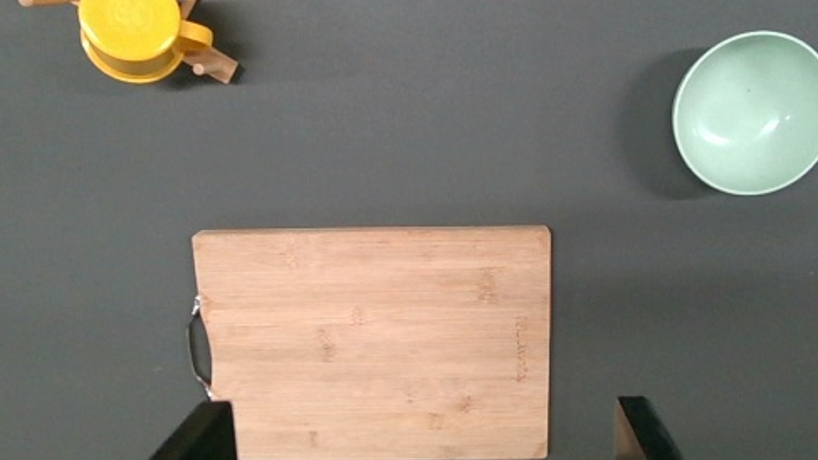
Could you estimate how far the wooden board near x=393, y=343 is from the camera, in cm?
About 62.2 cm from the camera.

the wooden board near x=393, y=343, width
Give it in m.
About 0.325 m.

